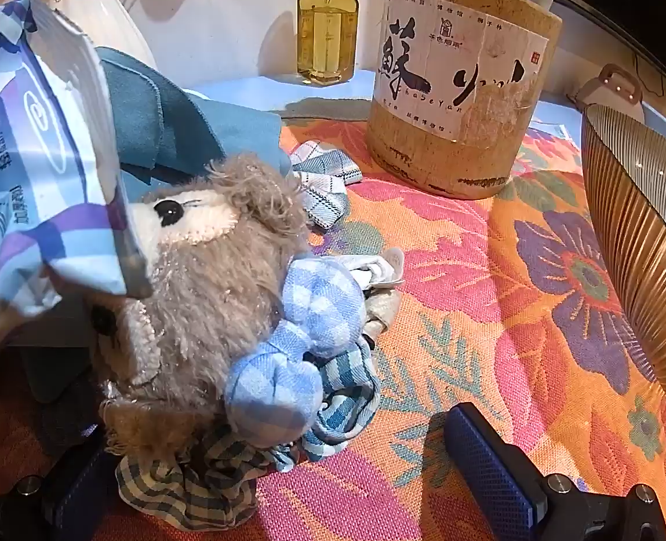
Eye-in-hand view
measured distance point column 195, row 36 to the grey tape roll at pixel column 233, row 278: Not in this picture
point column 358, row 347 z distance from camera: 0.082m
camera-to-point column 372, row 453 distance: 0.100m
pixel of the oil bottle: column 327, row 31
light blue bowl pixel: No light blue bowl in this image
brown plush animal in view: True
